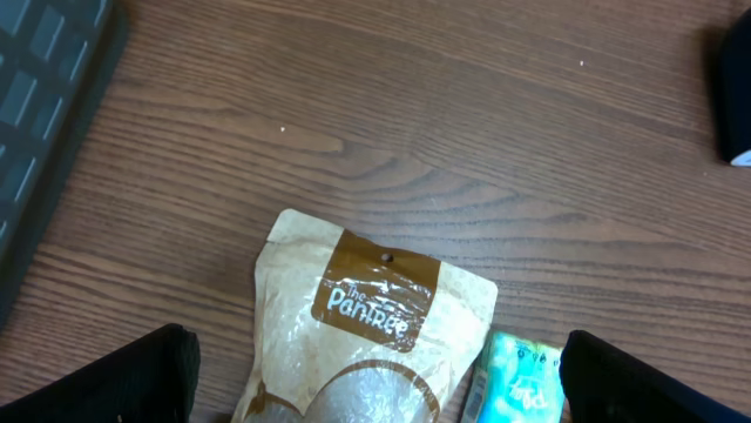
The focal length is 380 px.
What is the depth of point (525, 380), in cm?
23.1
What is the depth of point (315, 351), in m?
0.218
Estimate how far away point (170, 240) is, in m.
0.250
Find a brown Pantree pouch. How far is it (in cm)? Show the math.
Pixel: (373, 315)
Endpoints: (255, 313), (458, 383)
Size in pixels = sqrt((458 - 255)**2 + (383 - 313)**2) = 215 px
Actual size ~ 13.4 cm
Depth = focal length * actual size / size in pixels = 380 * 13.4 / 215 = 23.7 cm
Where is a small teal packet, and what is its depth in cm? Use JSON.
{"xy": [518, 395], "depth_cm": 22.9}
